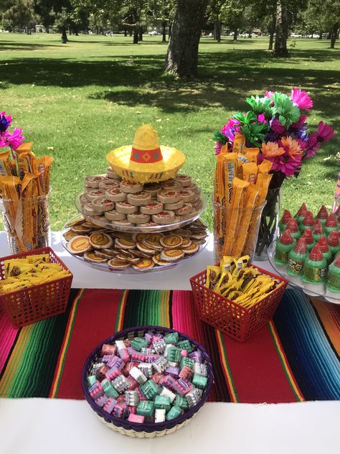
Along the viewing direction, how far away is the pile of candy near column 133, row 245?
From where the picture was taken, the pile of candy near column 133, row 245 is about 1.62 metres away.
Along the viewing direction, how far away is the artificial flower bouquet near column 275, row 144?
From where the picture was taken, the artificial flower bouquet near column 275, row 144 is about 1.60 metres away.
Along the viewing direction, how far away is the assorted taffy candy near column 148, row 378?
From where the picture was taken, the assorted taffy candy near column 148, row 378 is about 1.27 metres away.
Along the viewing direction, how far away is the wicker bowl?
From where the picture was taken, the wicker bowl is about 1.20 metres away.
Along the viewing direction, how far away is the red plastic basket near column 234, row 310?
From where the picture was taken, the red plastic basket near column 234, row 310 is about 1.42 metres away.
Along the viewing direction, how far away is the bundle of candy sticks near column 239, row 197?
From where the picture was taken, the bundle of candy sticks near column 239, row 197 is about 1.53 metres away.
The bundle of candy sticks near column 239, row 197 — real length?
In real life, the bundle of candy sticks near column 239, row 197 is about 0.28 metres long.
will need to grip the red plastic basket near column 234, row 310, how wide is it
Measured across, the red plastic basket near column 234, row 310 comes to 0.17 metres.
